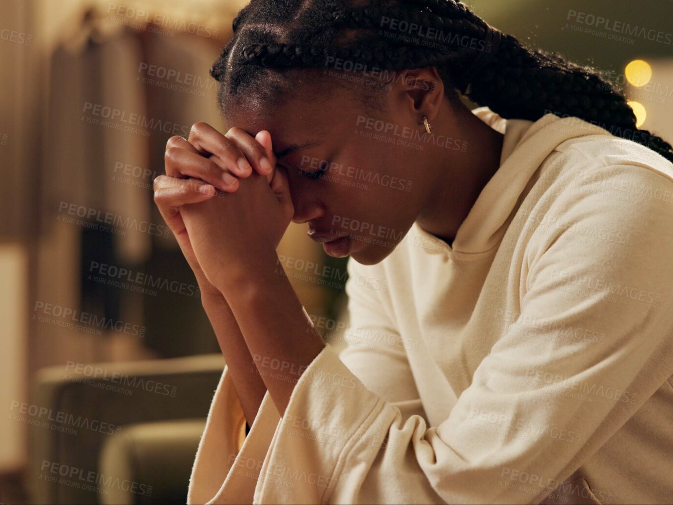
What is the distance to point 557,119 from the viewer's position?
0.93m

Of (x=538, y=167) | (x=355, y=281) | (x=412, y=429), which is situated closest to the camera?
(x=412, y=429)

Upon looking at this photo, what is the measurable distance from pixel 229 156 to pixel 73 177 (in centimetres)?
149

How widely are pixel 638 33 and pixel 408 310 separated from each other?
3.31 feet

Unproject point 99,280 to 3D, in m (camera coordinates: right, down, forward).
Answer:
(-0.73, 0.09, 2.19)

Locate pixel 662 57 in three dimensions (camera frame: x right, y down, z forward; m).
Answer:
(0.84, -0.51, 1.75)

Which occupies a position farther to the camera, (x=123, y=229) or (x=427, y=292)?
(x=123, y=229)

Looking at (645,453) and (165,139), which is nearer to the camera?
(645,453)

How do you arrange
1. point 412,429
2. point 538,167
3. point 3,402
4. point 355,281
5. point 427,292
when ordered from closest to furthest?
point 412,429, point 538,167, point 427,292, point 355,281, point 3,402

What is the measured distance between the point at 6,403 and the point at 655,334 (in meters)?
2.04

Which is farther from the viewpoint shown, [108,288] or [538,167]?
[108,288]

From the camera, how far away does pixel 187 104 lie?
7.26 feet

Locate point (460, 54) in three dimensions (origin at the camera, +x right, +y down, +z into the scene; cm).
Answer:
(17, -27, 93)

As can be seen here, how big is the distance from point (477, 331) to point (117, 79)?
158cm

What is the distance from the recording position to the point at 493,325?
3.05ft

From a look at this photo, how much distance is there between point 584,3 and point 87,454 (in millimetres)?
1561

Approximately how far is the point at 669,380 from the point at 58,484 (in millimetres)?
1284

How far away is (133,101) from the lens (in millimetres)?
2159

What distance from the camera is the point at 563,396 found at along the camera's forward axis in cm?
66

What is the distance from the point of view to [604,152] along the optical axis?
793 mm

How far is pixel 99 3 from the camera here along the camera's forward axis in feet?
7.22

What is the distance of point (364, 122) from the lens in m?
0.85

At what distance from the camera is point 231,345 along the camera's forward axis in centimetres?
93
